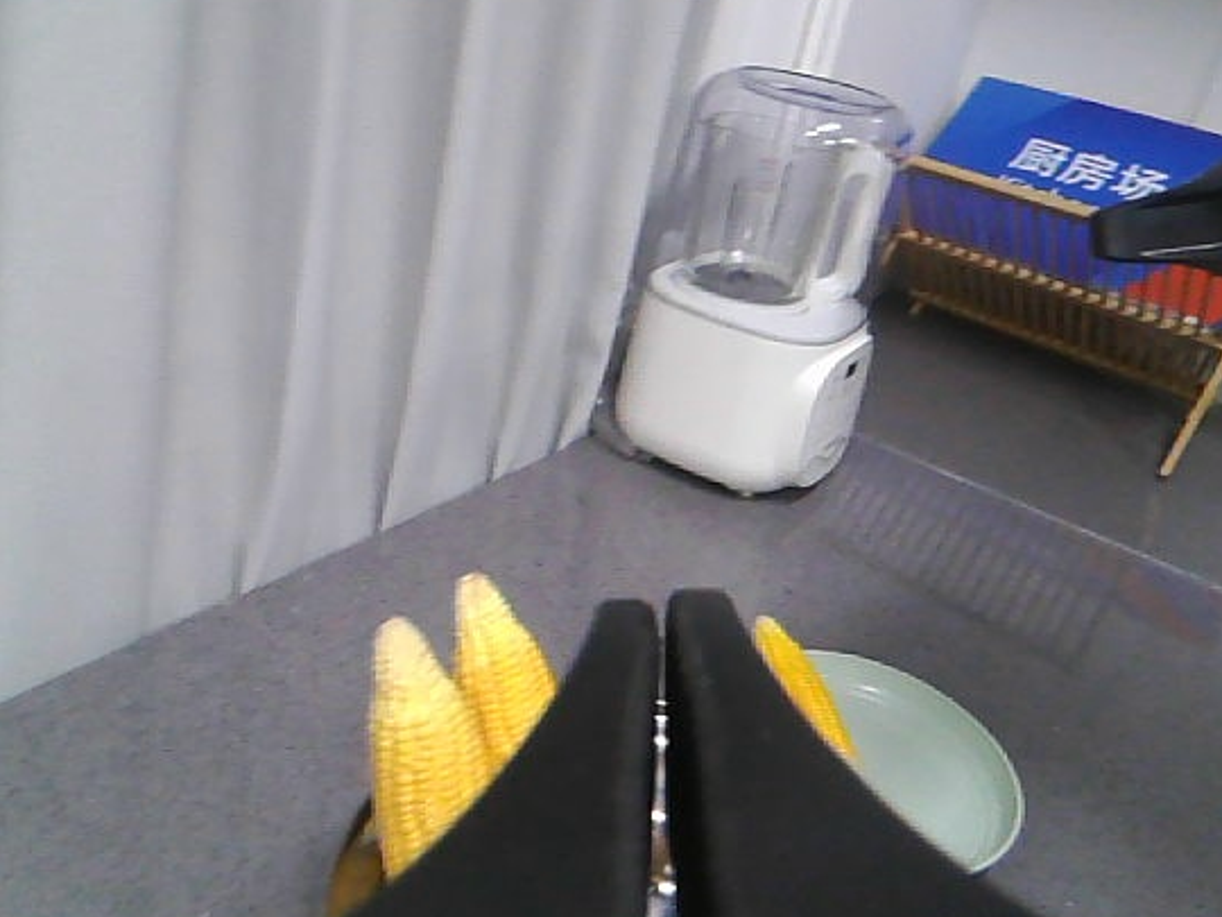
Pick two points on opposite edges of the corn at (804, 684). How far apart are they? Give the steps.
Actual size ≈ 11.8 cm
Opposite edges: (758, 618), (854, 757)
Size in the image = √((854 - 758)² + (757 - 618)²) = 169 px
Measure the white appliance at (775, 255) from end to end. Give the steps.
Actual size ≈ 37.4 cm
Opposite edges: (715, 481), (822, 80)
Size in the image = √((822 - 715)² + (481 - 80)²) = 415 px
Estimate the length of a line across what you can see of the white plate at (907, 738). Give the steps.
Actual size ≈ 17.5 cm
Opposite edges: (820, 651), (1012, 843)
Size in the image = √((1012 - 820)² + (843 - 651)²) = 272 px
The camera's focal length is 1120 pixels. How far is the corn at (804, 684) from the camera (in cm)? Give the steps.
Distance = focal length × actual size / size in the image = 1120 × 11.8 / 169 = 78.2 cm
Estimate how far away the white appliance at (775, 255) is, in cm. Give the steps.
Distance = focal length × actual size / size in the image = 1120 × 37.4 / 415 = 100.9 cm
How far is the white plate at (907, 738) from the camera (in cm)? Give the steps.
Distance = focal length × actual size / size in the image = 1120 × 17.5 / 272 = 72.1 cm
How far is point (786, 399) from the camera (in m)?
0.98
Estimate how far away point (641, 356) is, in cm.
103.5
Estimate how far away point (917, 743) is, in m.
0.76
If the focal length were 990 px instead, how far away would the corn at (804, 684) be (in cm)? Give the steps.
Distance = focal length × actual size / size in the image = 990 × 11.8 / 169 = 69.1 cm
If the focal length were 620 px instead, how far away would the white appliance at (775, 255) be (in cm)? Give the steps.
Distance = focal length × actual size / size in the image = 620 × 37.4 / 415 = 55.9 cm
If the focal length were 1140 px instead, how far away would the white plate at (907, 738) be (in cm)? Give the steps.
Distance = focal length × actual size / size in the image = 1140 × 17.5 / 272 = 73.3 cm
